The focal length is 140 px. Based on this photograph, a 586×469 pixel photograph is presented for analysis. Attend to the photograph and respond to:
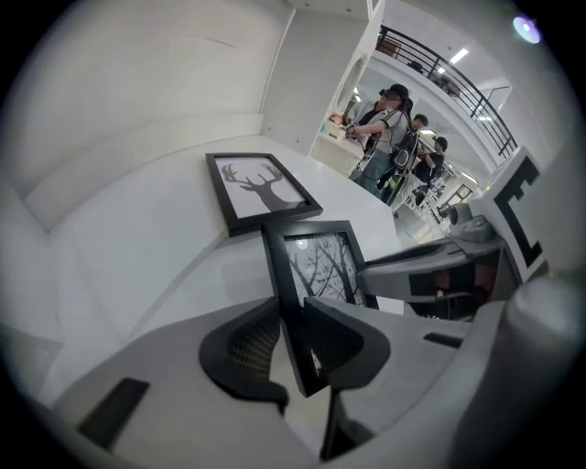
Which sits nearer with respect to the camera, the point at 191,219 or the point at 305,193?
the point at 191,219

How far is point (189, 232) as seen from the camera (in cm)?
15.6

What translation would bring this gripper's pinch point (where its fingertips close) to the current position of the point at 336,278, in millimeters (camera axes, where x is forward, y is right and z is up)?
(21, 36, 7)

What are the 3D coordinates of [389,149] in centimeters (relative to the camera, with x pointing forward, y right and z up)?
(107.5, 95.1, 80.5)

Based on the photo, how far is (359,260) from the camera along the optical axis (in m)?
0.15

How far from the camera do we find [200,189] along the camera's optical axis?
0.20 m

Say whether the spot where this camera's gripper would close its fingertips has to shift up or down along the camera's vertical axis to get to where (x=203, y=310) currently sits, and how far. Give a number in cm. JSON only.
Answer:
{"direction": "down", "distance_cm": 2.6}

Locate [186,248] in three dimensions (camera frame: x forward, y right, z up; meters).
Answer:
(0.141, -0.126, -0.020)

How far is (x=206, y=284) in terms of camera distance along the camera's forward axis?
13.0 centimetres

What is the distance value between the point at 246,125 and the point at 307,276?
0.54 meters

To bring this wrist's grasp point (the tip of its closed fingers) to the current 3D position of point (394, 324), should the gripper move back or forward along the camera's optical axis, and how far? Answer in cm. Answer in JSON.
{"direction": "back", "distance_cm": 5.7}

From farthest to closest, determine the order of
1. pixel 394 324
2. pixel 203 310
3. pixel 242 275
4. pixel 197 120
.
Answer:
pixel 197 120, pixel 242 275, pixel 203 310, pixel 394 324

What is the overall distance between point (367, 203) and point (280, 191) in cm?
28.8

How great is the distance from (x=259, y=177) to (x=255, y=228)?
0.380ft

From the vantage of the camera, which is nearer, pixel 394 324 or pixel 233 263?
pixel 394 324

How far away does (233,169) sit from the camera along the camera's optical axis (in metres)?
0.23

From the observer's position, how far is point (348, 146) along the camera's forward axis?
0.98m

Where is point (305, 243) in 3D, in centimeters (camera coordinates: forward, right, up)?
(13.5, 1.3, -1.1)

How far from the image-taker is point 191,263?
133 millimetres

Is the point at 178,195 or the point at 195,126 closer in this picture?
the point at 178,195

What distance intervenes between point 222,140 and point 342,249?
18.22 inches

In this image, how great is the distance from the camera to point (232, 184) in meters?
0.20

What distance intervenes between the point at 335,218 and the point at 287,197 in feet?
0.36

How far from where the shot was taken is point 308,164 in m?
0.42

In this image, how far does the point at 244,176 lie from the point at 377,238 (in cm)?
30.4

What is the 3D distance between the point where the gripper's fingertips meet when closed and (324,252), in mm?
50

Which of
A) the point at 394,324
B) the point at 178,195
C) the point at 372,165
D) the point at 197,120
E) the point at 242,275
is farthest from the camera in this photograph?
the point at 372,165
